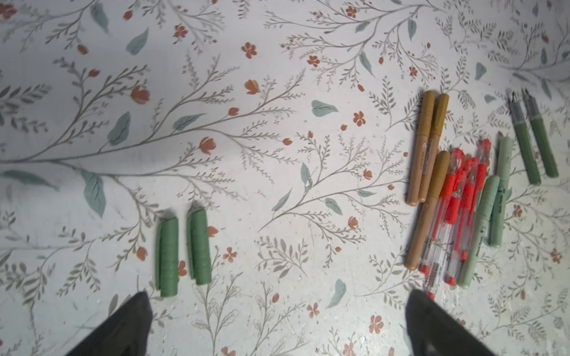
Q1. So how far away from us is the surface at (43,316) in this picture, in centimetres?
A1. 19.0 centimetres.

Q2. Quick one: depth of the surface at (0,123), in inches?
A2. 7.6 inches.

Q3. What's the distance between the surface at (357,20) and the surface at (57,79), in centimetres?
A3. 32.0 centimetres.

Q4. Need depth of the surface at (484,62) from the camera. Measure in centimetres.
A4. 36.6 centimetres.

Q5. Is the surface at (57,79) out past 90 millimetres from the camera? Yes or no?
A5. Yes.

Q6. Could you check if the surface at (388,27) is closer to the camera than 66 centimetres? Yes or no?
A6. Yes.

